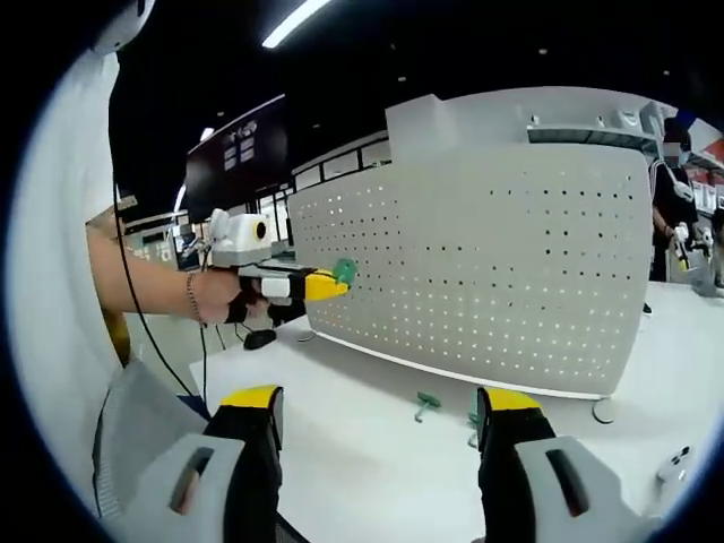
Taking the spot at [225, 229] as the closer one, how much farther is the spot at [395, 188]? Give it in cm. 12.1 cm.
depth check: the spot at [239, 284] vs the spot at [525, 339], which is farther The spot at [525, 339].
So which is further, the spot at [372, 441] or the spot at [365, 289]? The spot at [365, 289].
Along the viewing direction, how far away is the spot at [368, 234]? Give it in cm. 43.1 cm.
